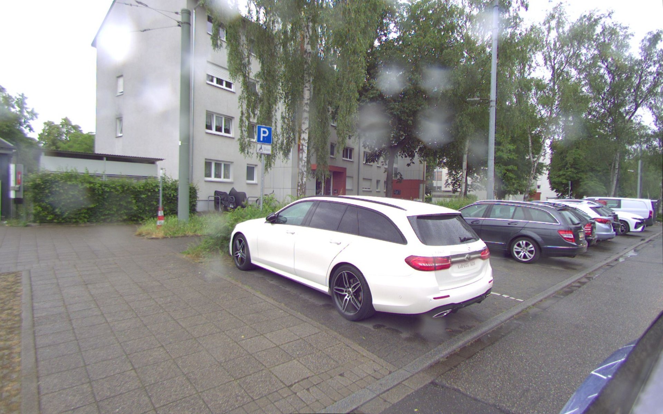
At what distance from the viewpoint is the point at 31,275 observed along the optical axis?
530cm

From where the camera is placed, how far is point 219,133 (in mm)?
20105

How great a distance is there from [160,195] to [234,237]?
7693 mm

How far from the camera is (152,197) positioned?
12.8 metres

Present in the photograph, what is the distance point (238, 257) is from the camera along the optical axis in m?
6.54

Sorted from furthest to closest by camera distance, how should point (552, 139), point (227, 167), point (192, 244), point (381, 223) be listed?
point (552, 139)
point (227, 167)
point (192, 244)
point (381, 223)

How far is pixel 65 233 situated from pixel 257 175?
1361 cm

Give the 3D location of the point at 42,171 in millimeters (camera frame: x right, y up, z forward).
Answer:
(-8939, 954, 10758)

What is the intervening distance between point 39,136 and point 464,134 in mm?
76918

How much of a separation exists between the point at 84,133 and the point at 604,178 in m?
88.6

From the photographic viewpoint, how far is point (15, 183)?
34.9ft

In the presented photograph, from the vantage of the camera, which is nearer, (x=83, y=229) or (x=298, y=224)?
(x=298, y=224)

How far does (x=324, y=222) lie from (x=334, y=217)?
0.15 m

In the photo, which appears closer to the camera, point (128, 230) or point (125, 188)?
point (128, 230)

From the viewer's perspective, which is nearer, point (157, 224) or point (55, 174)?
point (157, 224)

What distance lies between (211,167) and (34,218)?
980 cm

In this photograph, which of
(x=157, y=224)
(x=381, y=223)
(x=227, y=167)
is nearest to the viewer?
(x=381, y=223)

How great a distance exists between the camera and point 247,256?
6250mm

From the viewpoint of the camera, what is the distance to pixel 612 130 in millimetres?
29571

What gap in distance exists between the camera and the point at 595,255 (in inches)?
377

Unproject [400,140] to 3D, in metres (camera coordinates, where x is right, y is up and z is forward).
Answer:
(5.19, 4.30, 24.42)

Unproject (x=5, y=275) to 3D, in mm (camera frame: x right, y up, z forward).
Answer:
(-4972, -1078, 5292)

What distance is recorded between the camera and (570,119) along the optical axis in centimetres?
2886
